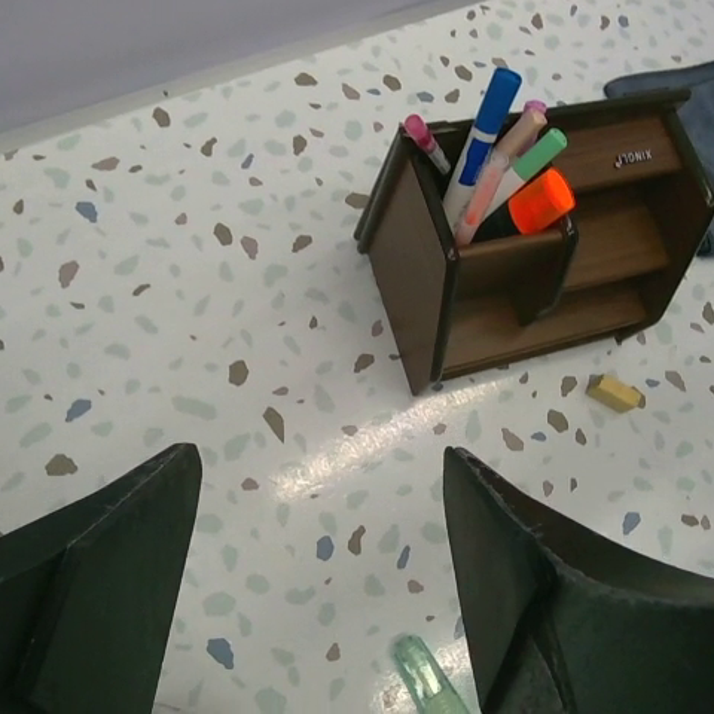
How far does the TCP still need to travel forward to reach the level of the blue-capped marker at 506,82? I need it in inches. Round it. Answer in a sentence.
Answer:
The approach depth from the fingertips to the blue-capped marker at 506,82 is about 9 in.
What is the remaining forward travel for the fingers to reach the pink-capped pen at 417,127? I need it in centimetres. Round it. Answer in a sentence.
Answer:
The along-axis distance from the fingertips to the pink-capped pen at 417,127 works out to 21 cm.
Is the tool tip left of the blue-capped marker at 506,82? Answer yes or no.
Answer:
Yes.
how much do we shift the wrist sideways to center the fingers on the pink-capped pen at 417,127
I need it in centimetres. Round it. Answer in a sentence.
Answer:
The horizontal offset in the image from the tool tip to the pink-capped pen at 417,127 is 4 cm right.
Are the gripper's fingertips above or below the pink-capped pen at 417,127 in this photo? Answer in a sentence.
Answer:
In the photo, the gripper's fingertips are below the pink-capped pen at 417,127.
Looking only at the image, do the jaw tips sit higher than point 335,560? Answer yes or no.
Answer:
Yes.
